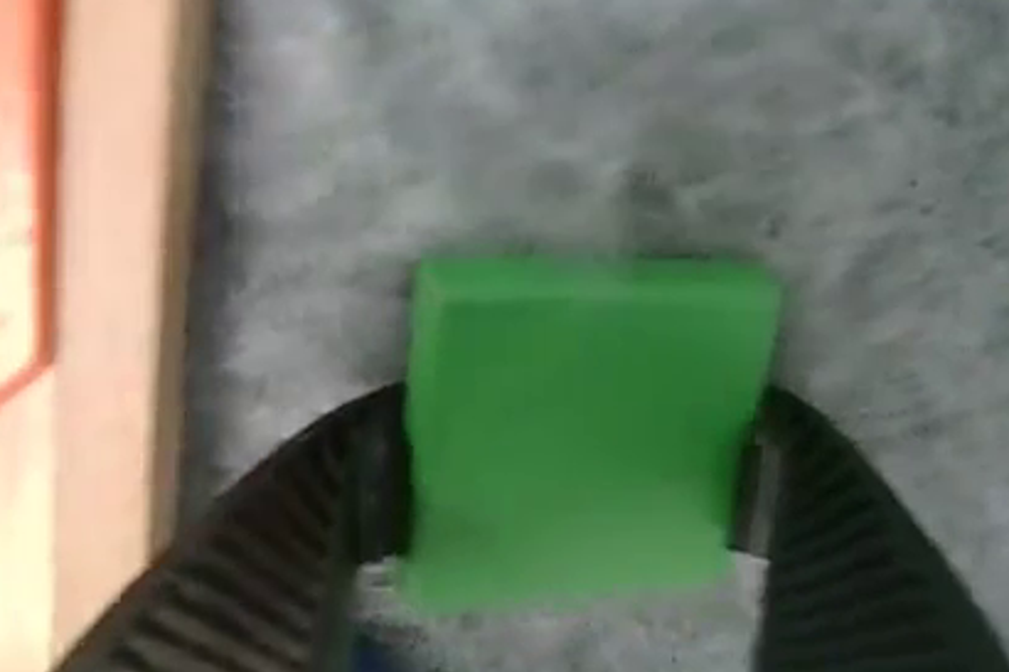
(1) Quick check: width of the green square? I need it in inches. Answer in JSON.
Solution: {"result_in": 1.3}
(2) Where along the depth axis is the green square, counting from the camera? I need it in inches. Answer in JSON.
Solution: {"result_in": 4.2}
